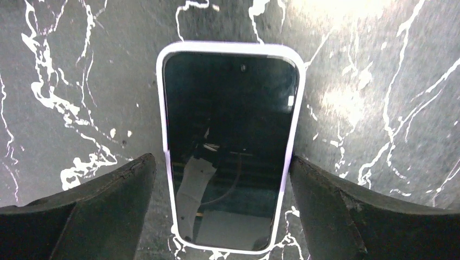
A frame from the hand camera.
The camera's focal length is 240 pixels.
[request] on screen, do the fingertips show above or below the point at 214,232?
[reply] Above
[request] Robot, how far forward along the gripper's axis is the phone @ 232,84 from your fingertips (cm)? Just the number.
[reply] 1.6
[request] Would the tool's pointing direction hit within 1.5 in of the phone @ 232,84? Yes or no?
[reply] No
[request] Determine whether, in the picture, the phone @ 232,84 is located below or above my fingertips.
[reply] Above
